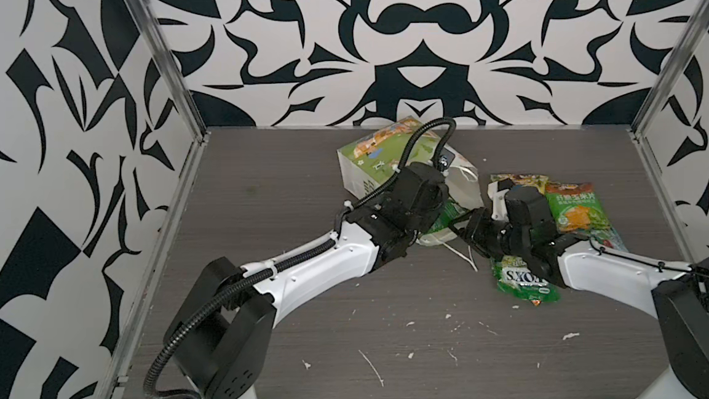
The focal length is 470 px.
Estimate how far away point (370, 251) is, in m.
0.60
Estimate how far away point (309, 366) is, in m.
0.85
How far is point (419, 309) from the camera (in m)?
0.92
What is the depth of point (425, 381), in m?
0.84
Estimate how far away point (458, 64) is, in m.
1.14
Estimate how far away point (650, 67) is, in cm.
114.0
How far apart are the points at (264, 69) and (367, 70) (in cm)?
25.3
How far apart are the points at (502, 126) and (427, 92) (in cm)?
24.7
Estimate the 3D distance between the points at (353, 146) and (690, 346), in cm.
71.9
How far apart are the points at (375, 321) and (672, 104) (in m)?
0.90
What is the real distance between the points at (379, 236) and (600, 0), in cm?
75.5
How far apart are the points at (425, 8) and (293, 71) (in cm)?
36.0
